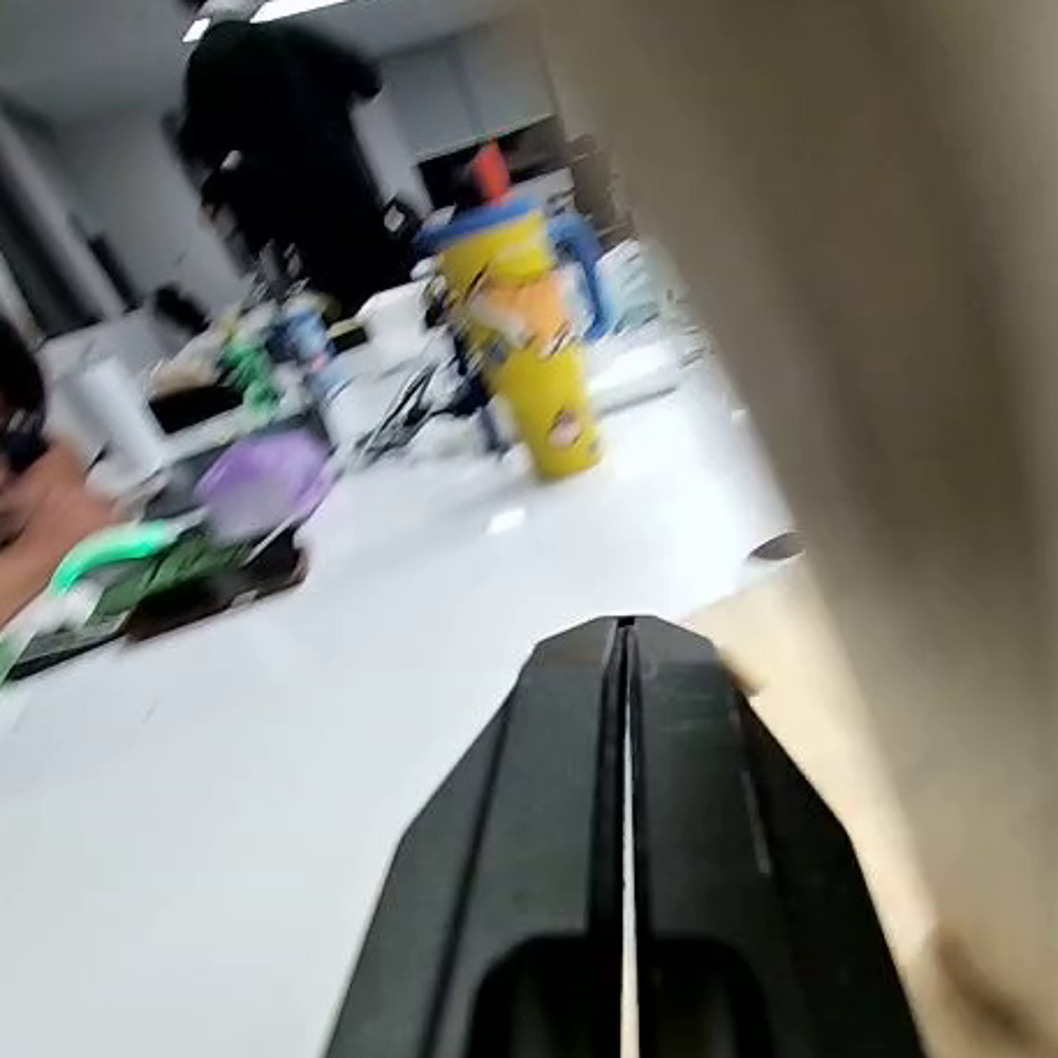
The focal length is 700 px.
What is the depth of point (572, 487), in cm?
57.4
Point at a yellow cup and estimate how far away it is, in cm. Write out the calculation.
Pixel: (496, 255)
Opposite edges: (476, 357), (571, 327)
Span in the image = sqrt((571 - 476)**2 + (357 - 327)**2) = 100 px
True span ~ 7.8 cm
Depth = focal length * true span / span in the image = 700 * 7.8 / 100 = 54.6 cm
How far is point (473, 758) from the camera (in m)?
0.069
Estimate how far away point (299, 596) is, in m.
0.541
